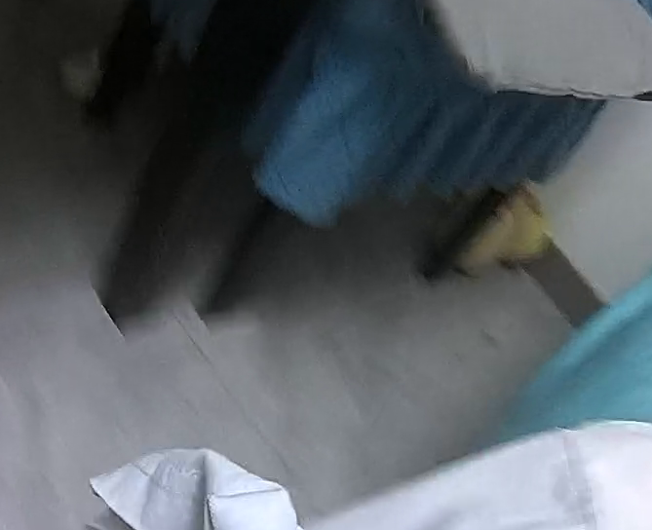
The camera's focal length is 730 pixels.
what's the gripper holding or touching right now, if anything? there are pale, cloth-like shapes at the bottom edge, but it isn't clear whether the gripper is holding them.
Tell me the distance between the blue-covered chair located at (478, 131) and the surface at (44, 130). 48.4 centimetres
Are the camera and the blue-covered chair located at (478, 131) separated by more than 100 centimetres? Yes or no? no
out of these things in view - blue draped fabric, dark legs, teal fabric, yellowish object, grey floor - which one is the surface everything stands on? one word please floor
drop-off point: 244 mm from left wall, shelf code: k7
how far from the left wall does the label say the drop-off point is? 244 mm
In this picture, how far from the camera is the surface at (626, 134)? 93.0 centimetres
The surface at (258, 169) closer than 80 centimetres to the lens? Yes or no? yes
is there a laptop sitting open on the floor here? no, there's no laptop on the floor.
